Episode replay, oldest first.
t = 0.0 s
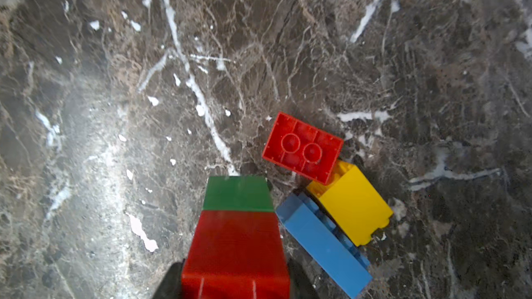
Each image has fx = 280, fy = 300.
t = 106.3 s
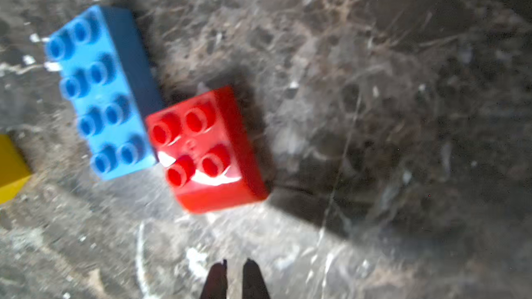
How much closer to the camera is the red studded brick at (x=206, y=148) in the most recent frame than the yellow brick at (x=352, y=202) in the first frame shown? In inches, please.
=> 2.9 inches
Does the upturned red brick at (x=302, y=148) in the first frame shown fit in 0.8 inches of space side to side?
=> nope
